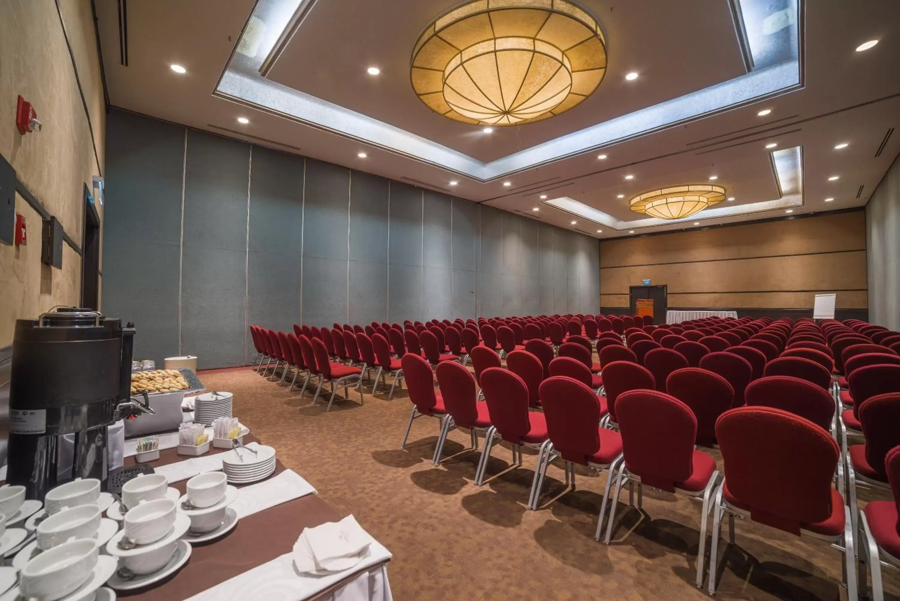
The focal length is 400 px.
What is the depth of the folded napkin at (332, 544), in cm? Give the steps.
Endpoints: (293, 560), (371, 537)
Actual span ≈ 21.0 cm
Apparent span = √((371 - 293)² + (560 - 537)²) = 81 px
Distance from the camera = focal length · actual span / apparent span = 400 · 21.0 / 81 = 103.7 cm
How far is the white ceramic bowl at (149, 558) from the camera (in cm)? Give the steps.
Endpoints: (120, 562), (177, 544)
Actual span ≈ 13.9 cm
Apparent span = √((177 - 120)² + (562 - 544)²) = 60 px
Distance from the camera = focal length · actual span / apparent span = 400 · 13.9 / 60 = 92.7 cm
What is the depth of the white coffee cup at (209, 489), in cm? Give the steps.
Endpoints: (186, 489), (226, 489)
Actual span ≈ 11.7 cm
Apparent span = 226 - 186 = 40 px
Distance from the camera = focal length · actual span / apparent span = 400 · 11.7 / 40 = 117.0 cm
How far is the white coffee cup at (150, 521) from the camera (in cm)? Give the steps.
Endpoints: (124, 519), (175, 519)
Actual span ≈ 12.5 cm
Apparent span = 175 - 124 = 51 px
Distance from the camera = focal length · actual span / apparent span = 400 · 12.5 / 51 = 98.0 cm
